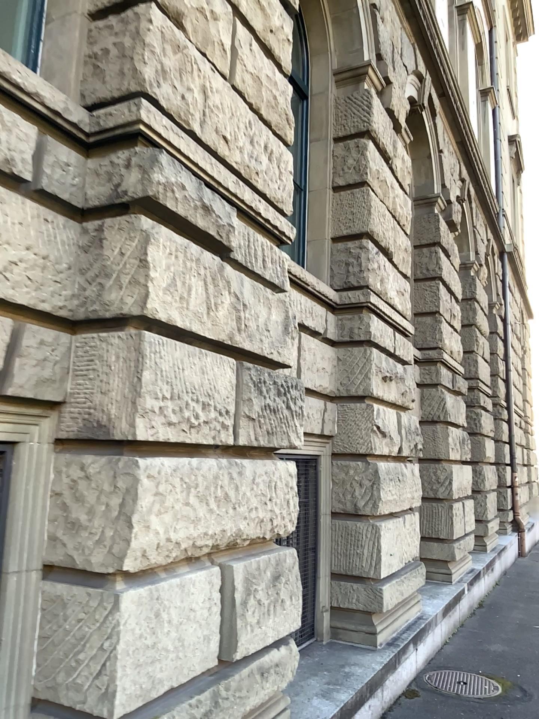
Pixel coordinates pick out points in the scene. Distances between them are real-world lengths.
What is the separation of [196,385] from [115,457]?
1.74 ft

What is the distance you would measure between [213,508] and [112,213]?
1418mm

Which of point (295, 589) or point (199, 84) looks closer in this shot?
point (199, 84)

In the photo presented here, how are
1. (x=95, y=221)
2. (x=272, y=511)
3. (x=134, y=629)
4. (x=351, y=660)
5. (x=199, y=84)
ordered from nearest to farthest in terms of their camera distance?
(x=134, y=629)
(x=95, y=221)
(x=199, y=84)
(x=272, y=511)
(x=351, y=660)

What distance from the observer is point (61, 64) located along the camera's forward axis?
282 cm

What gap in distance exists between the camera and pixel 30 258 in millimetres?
2418

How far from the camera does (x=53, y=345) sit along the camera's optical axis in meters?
2.49

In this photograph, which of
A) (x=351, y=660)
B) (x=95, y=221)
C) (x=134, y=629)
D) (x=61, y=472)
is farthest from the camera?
(x=351, y=660)

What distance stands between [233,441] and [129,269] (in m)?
1.03

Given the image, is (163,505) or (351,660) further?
(351,660)

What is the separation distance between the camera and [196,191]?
2.88 meters

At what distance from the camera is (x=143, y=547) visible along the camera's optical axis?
2350 millimetres

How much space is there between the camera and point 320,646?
474cm

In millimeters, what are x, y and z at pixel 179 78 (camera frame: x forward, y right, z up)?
(2945, -435, 1338)

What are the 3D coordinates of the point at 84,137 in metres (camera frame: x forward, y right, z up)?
(2.69, -0.82, 0.96)

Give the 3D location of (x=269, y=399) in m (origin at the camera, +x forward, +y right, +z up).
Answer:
(3.38, 0.01, -0.26)

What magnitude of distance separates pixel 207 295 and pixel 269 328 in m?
0.77

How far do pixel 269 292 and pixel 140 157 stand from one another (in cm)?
131

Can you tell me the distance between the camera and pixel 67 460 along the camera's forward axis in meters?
2.45

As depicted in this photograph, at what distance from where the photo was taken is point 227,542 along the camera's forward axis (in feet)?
9.69

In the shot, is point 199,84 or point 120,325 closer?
point 120,325

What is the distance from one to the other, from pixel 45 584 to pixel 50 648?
0.24 meters

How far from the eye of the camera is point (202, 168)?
303 cm
